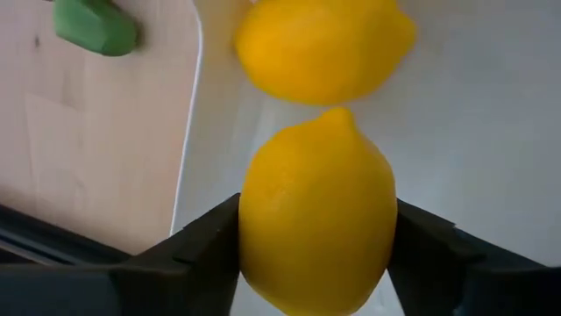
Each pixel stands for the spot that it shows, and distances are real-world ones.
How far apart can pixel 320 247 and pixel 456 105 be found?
4.76 inches

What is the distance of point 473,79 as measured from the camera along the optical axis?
140mm

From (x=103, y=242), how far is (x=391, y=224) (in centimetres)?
23.4

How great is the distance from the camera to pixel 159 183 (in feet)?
0.646

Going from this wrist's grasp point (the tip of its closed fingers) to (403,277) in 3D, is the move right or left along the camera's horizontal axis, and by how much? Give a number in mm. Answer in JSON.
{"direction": "right", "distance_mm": 24}

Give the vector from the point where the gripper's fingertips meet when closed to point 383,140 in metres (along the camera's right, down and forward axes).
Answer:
(0.046, -0.030, 0.050)

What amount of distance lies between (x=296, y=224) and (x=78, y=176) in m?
0.205

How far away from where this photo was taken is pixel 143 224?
21.3cm

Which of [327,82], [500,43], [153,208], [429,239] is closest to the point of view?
[429,239]

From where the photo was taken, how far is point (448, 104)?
0.481 feet

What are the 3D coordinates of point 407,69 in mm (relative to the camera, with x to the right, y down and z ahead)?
(63, -46, 144)

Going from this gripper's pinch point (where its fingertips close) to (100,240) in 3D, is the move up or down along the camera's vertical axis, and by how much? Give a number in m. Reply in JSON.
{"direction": "down", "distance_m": 0.045}

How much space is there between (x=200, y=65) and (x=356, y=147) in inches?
4.64

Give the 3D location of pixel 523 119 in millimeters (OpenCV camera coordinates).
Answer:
(123, -21, 144)

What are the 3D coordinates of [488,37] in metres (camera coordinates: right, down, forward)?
(0.097, -0.058, 0.133)

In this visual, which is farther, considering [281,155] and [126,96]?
[126,96]

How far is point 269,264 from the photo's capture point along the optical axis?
7.5 centimetres

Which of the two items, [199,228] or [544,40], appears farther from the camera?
[544,40]

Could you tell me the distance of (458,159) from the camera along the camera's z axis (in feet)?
0.513

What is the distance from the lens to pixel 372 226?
2.92 inches

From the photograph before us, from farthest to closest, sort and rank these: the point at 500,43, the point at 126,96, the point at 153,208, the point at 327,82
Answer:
1. the point at 153,208
2. the point at 126,96
3. the point at 500,43
4. the point at 327,82

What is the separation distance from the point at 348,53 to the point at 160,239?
0.189m

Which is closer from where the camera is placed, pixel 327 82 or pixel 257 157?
pixel 257 157

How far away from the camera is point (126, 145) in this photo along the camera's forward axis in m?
0.190

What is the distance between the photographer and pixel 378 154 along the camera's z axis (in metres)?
0.081

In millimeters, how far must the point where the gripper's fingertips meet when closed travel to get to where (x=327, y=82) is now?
51

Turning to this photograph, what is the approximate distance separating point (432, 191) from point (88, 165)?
23.0 centimetres
